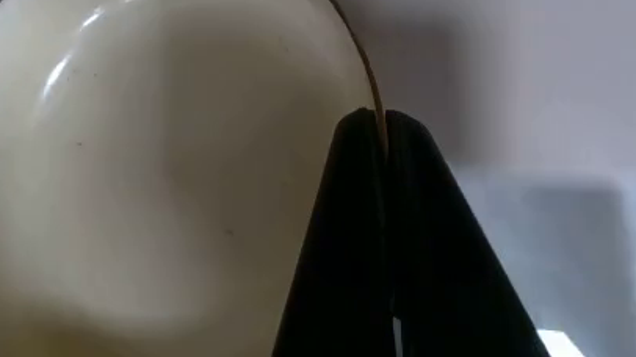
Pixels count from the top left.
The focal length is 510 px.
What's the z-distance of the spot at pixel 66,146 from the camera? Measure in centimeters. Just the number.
18.0
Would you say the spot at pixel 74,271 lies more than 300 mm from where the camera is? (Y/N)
N
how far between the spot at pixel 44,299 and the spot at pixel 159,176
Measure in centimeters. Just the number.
5.5
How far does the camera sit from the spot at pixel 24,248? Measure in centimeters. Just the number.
17.8
